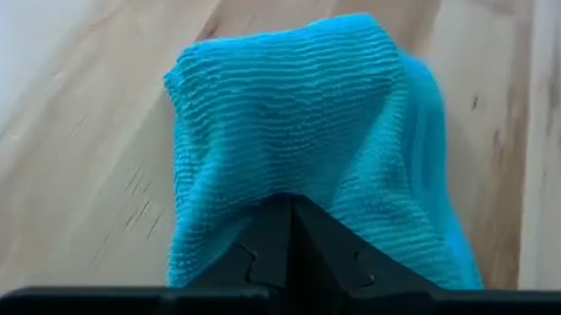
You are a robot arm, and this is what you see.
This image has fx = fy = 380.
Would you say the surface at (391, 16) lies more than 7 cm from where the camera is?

Yes

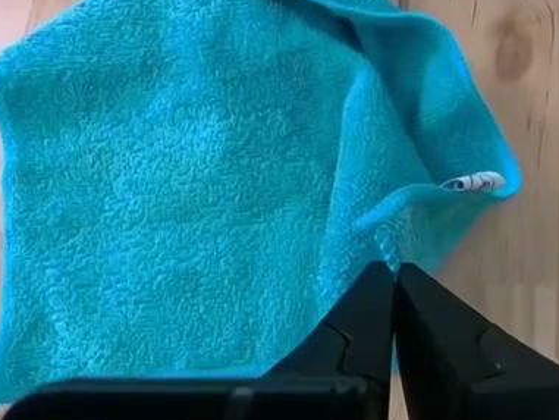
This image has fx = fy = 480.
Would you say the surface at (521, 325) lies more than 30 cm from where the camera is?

No

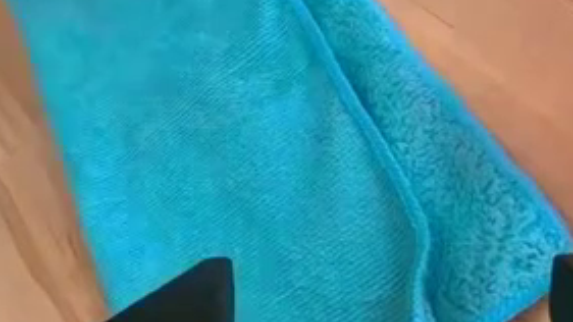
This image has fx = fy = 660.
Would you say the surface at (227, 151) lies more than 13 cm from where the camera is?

Yes

